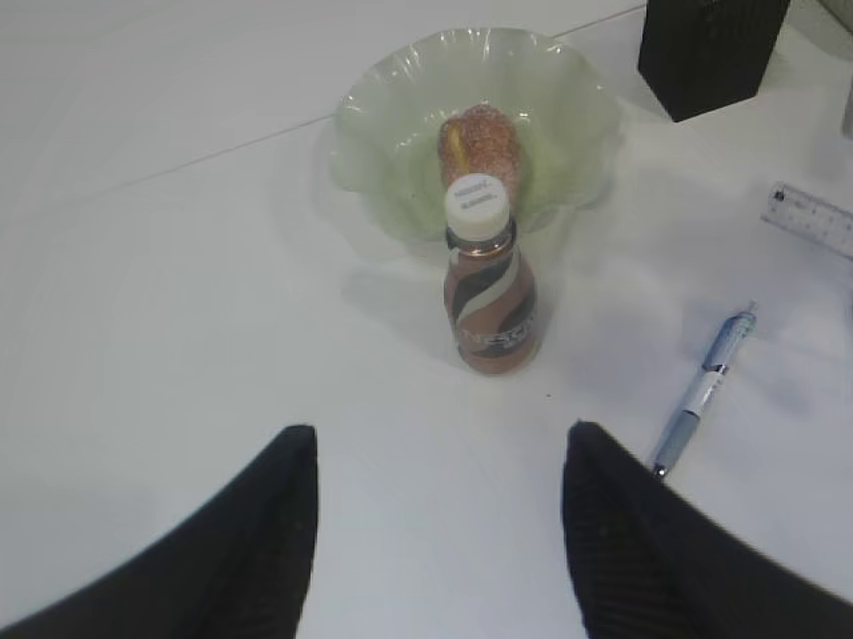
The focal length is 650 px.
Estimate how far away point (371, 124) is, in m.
0.529
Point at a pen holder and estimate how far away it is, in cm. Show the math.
Position in the image: (705, 47)
Endpoints: (639, 61), (768, 61)
Size in the image = 768 - 639 = 129 px
Actual size ≈ 9.7 cm
Distance = focal length × actual size / size in the image = 650 × 9.7 / 129 = 48.9 cm
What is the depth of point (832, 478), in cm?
38.2
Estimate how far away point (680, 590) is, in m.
0.070
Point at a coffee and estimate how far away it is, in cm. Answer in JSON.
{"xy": [491, 286], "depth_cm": 35.7}
